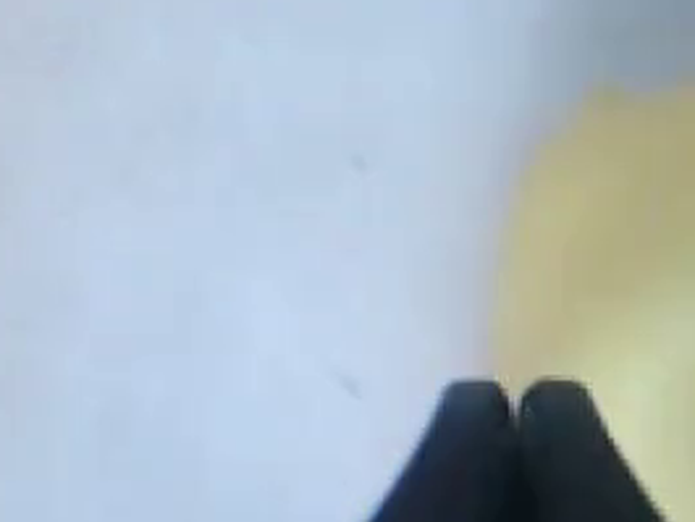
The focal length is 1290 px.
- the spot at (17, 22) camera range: 24.2 cm
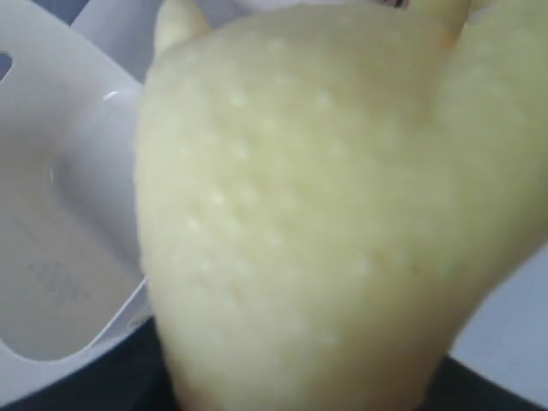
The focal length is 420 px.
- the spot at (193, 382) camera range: 6.4 cm
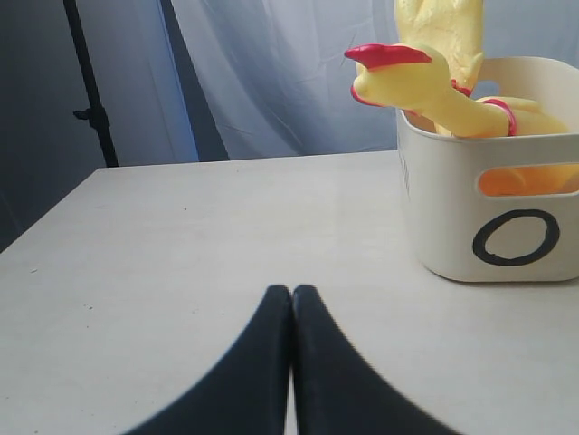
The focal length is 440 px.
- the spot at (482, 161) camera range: 33.3 cm
